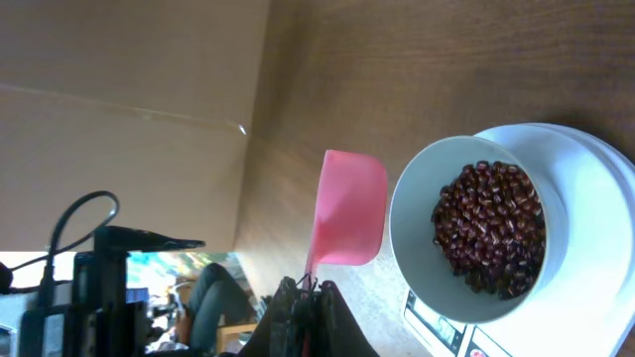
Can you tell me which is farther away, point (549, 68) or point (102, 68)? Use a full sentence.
Seen from the camera, of point (549, 68) and point (102, 68) the further one is point (102, 68).
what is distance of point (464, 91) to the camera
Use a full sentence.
The estimated depth of point (464, 91) from the camera is 12.3 inches.
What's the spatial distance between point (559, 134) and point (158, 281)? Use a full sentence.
The distance of point (559, 134) from point (158, 281) is about 110.7 inches.
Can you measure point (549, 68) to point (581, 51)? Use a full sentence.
From point (549, 68) to point (581, 51) it is 0.9 inches.
